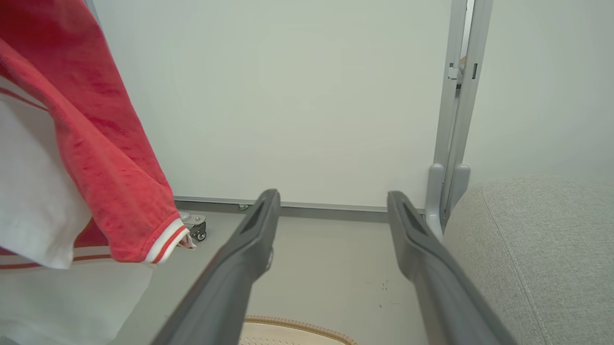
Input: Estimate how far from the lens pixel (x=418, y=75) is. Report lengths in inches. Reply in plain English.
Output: Pixel (x=418, y=75) is at a depth of 26.9 in.
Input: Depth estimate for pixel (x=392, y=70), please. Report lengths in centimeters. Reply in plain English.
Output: Pixel (x=392, y=70) lies at roughly 69.5 cm from the camera.
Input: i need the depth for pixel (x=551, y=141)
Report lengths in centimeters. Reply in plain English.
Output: The range from the camera to pixel (x=551, y=141) is 65.1 cm.
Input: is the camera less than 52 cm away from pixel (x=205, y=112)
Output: nope
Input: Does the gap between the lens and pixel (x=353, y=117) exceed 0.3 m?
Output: yep
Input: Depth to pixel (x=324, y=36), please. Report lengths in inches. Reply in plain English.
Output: Pixel (x=324, y=36) is at a depth of 27.8 in.
